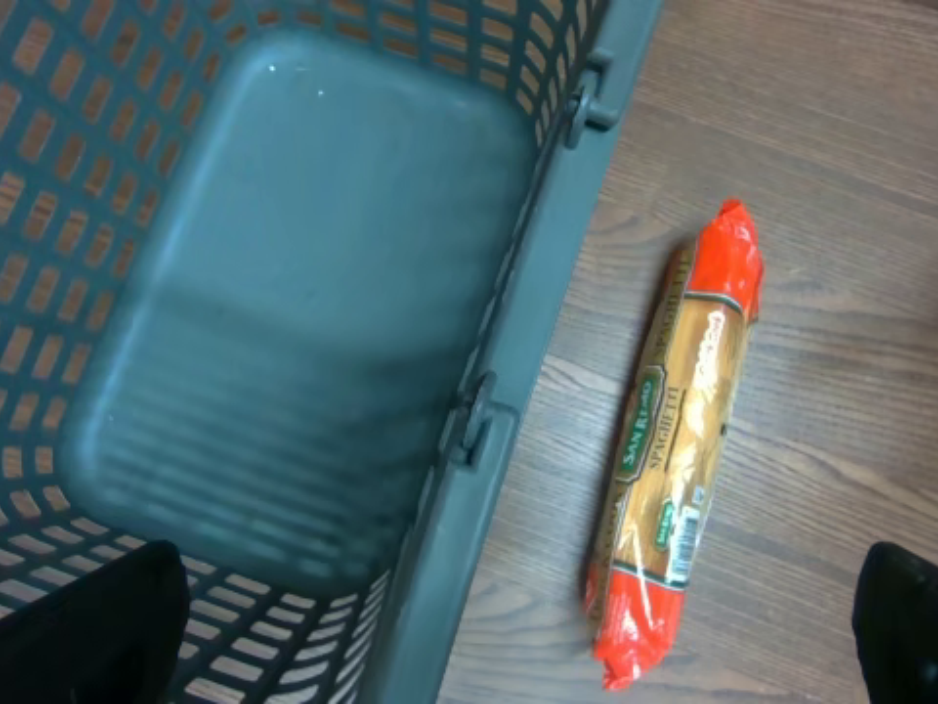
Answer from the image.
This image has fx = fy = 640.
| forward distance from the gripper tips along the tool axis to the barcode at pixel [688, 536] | 9.1 inches |
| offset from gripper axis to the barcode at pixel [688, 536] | 4.3 inches right, then 7.9 inches down |
